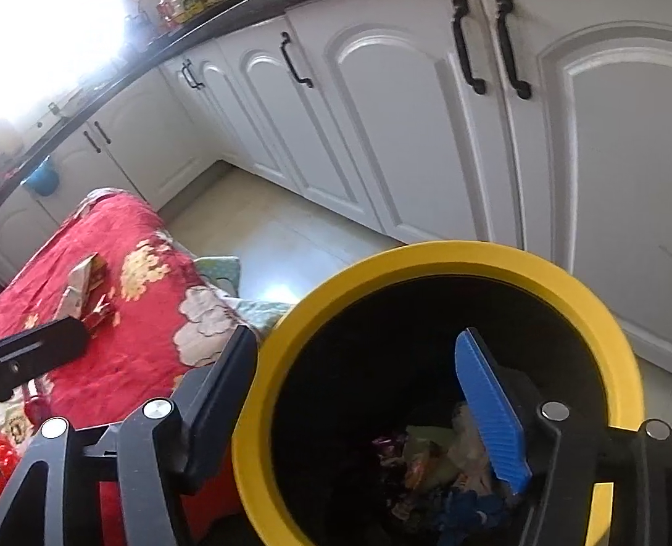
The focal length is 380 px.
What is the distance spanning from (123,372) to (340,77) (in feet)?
1.844

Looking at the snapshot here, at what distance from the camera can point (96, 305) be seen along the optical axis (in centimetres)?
37.5

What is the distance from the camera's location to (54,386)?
1.017 feet

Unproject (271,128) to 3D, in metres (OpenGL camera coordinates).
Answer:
(-0.182, 0.399, -0.989)

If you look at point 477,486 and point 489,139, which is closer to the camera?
point 477,486

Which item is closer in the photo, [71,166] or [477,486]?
[477,486]

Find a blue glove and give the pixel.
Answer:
(461, 511)

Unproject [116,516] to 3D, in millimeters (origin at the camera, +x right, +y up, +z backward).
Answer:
(-163, -183, -202)

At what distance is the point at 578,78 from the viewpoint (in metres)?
0.284

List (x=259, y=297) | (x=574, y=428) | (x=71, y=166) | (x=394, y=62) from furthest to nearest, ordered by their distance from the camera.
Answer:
1. (x=71, y=166)
2. (x=259, y=297)
3. (x=394, y=62)
4. (x=574, y=428)

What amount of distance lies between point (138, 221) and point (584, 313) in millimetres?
503

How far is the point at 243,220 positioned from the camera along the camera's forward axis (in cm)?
147.1

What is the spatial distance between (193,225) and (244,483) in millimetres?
1572

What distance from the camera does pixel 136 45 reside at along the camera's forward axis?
1.625m

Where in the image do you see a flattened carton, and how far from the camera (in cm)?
(82, 289), 37.8 cm

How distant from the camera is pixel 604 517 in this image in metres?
0.132

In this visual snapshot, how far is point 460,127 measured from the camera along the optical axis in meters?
0.480

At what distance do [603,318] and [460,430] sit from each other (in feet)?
0.741

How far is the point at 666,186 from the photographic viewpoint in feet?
0.912
